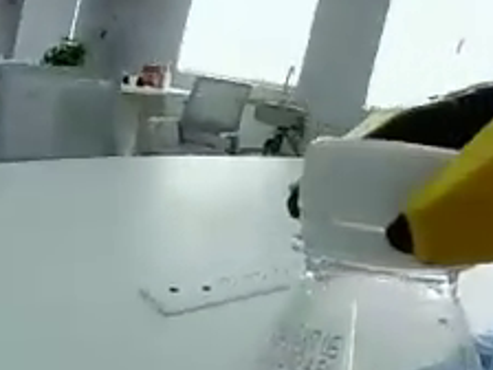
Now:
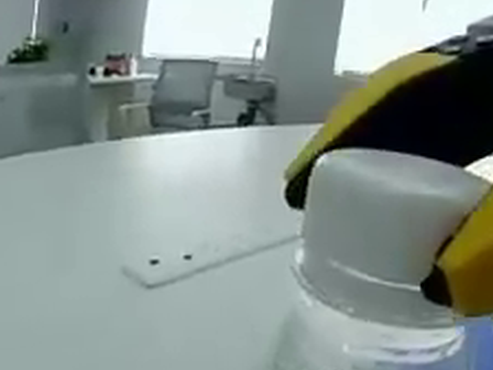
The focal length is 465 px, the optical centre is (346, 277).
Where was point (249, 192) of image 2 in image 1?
[270, 225]
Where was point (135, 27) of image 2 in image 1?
[172, 40]
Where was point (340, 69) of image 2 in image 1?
[368, 104]
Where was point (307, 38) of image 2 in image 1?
[340, 70]
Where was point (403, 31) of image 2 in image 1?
[433, 74]
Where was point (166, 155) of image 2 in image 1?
[191, 177]
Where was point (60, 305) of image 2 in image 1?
[78, 319]
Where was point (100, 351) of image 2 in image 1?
out of view
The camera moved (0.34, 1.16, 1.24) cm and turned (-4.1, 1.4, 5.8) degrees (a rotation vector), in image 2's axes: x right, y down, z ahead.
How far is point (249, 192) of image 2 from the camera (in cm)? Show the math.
Match in image 1: (270, 225)
Lens distortion: small
Without the rotation = (270, 225) rotated by (4.1, -1.4, -5.8) degrees = (251, 199)
Disparity in y = 199 - 192 = 7 px, too small to triangulate
Depth by eye ≈ 64.3 cm
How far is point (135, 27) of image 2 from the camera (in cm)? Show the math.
Match in image 1: (172, 40)
Lens distortion: too large to triangulate
Depth by eye ≈ 387.1 cm
